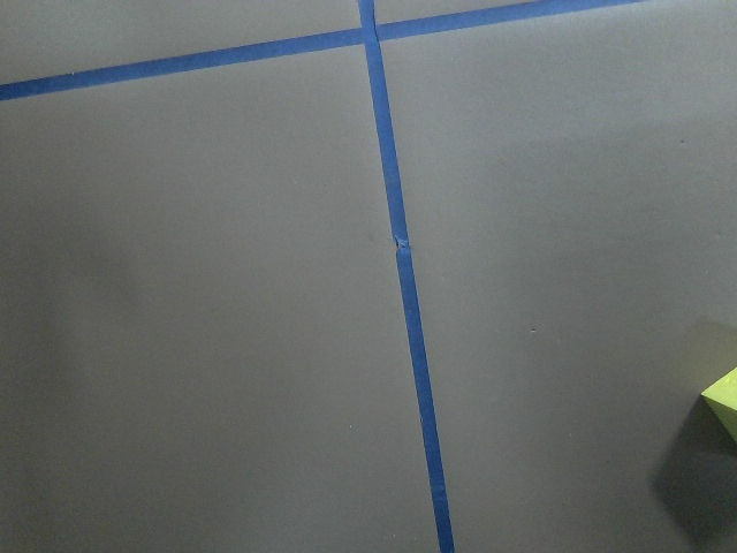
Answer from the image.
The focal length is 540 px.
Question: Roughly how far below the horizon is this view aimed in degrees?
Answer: 86

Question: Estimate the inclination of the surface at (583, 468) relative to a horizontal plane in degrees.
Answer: 0

